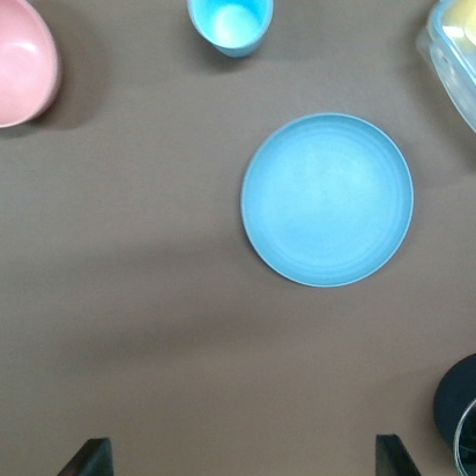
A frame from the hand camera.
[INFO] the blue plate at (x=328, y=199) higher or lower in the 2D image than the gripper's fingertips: higher
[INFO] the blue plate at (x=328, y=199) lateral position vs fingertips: right by 7.8 cm
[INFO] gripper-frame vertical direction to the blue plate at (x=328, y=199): up
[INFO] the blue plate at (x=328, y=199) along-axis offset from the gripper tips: 38.8 cm
